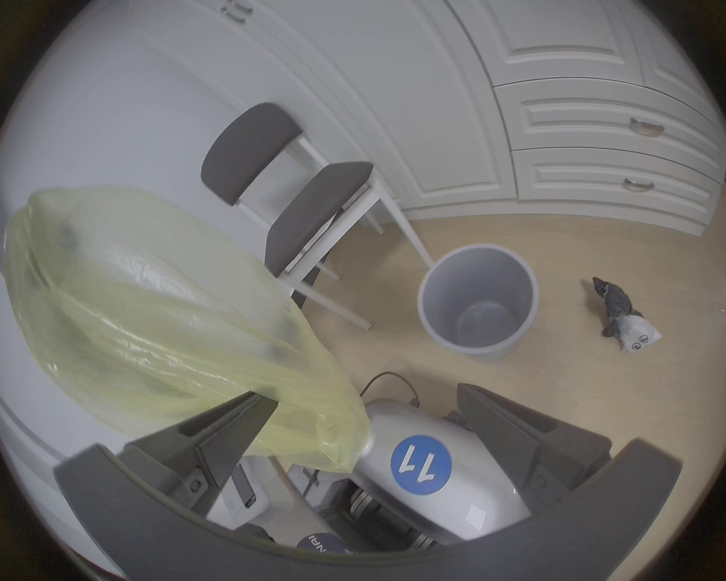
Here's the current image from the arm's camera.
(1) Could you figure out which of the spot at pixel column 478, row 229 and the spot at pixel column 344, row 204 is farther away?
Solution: the spot at pixel column 478, row 229
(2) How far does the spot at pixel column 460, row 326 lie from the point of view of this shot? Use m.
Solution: 0.537 m
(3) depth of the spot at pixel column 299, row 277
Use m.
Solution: 0.501 m
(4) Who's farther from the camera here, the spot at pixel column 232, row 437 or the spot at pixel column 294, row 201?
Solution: the spot at pixel column 294, row 201
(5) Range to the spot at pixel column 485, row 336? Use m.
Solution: 0.482 m
